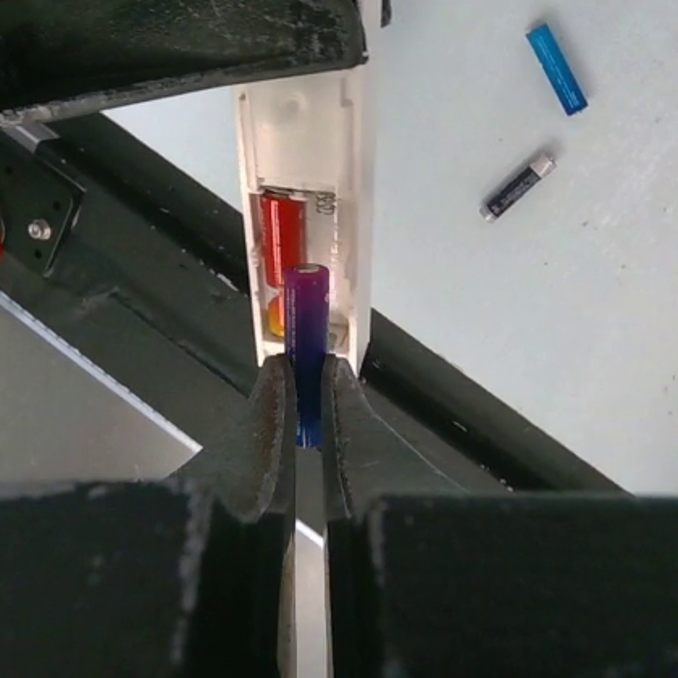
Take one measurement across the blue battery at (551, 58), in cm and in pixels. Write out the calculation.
Real span ≈ 4.2 cm
Endpoints: (536, 28), (578, 110)
Span in pixels = √((578 - 536)² + (110 - 28)²) = 92 px
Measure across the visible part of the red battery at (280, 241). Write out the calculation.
Real span ≈ 1.1 cm
Endpoints: (263, 241), (304, 241)
Span in pixels = 304 - 263 = 41 px
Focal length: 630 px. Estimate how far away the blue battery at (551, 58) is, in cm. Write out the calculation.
Depth = focal length · real span / span in pixels = 630 · 4.2 / 92 = 28.8 cm
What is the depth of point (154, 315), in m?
0.416
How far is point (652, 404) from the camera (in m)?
0.334
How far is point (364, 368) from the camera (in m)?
0.386
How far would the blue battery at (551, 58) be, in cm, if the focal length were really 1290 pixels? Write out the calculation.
Depth = focal length · real span / span in pixels = 1290 · 4.2 / 92 = 58.9 cm
